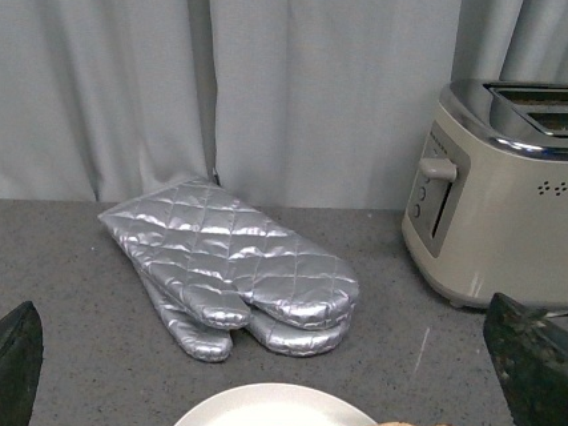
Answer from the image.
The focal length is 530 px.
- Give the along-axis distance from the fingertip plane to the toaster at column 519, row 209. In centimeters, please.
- Approximately 31.3cm.
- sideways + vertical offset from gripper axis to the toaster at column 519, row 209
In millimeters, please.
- Go 257mm to the right and 153mm down.
